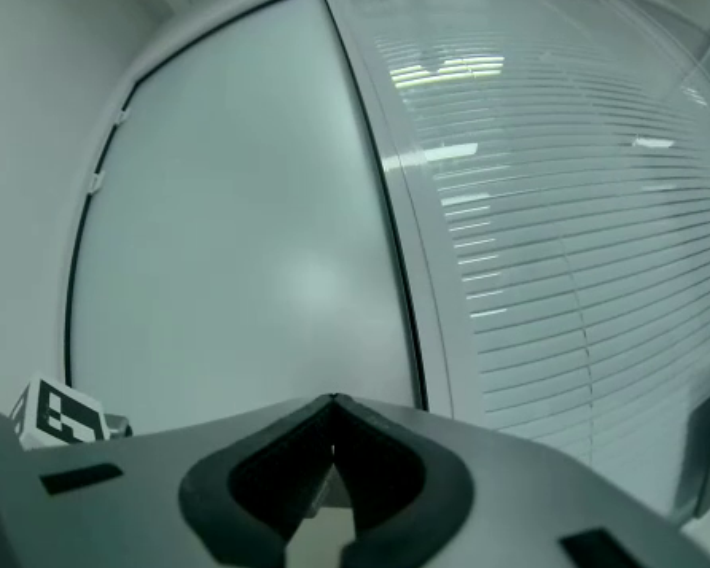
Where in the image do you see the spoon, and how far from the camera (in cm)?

I don't see the spoon anywhere in the frame.

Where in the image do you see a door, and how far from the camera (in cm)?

<242, 218>, 34.9 centimetres

